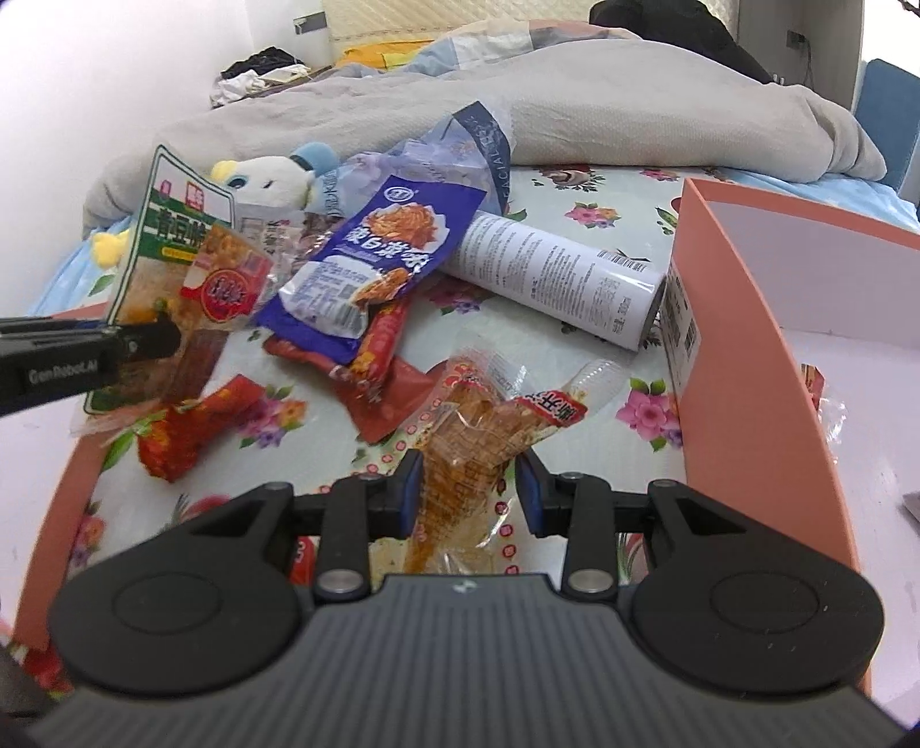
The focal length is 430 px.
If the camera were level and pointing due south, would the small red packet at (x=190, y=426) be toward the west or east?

east

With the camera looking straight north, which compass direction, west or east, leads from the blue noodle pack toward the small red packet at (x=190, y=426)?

west

